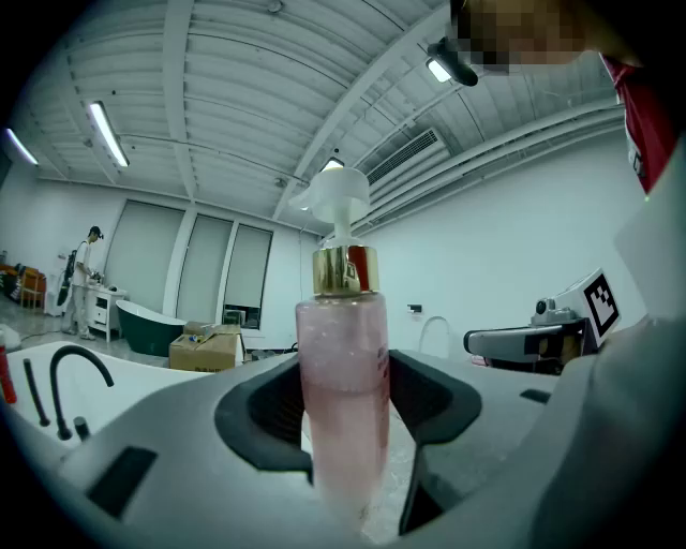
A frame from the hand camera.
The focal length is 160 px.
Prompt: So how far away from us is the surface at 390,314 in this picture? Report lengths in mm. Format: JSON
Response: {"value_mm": 2447}

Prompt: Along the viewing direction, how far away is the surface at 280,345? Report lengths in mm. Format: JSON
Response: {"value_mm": 3111}

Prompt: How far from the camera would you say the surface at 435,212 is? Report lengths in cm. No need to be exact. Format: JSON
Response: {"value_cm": 208}

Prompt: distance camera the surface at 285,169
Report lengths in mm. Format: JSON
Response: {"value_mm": 2136}

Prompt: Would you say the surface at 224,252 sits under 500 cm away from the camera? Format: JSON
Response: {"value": true}

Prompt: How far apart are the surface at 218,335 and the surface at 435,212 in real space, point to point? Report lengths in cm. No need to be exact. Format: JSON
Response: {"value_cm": 319}

